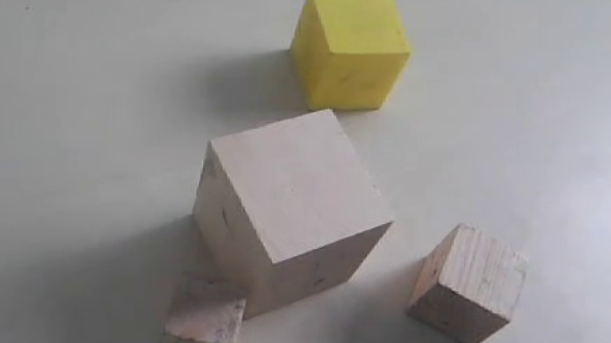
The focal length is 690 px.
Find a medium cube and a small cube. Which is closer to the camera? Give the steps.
Medium cube: at (289, 213), depth: about 36.6 cm
Small cube: at (470, 282), depth: about 40.9 cm
Comparison: 36.6 < 40.9
Closer: medium cube
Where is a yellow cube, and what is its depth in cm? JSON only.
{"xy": [349, 45], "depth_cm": 45.8}
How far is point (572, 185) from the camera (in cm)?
53.4
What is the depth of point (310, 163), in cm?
38.3
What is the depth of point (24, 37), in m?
0.473
